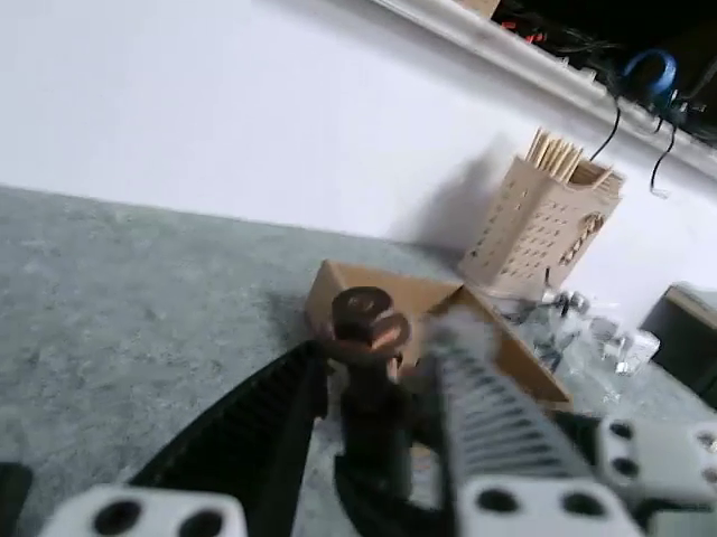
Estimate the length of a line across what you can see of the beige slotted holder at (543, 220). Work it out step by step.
True span ≈ 12.2 cm
Edges: (492, 201), (585, 250)
Apparent span = √((585 - 492)² + (250 - 201)²) = 105 px
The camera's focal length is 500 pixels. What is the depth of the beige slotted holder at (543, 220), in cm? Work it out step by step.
Depth = focal length × true span / apparent span = 500 × 12.2 / 105 = 58.1 cm
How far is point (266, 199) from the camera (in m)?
0.518
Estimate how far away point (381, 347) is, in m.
0.116
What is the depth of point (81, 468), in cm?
22.8
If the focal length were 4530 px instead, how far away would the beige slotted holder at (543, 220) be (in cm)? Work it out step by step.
Depth = focal length × true span / apparent span = 4530 × 12.2 / 105 = 526.3 cm
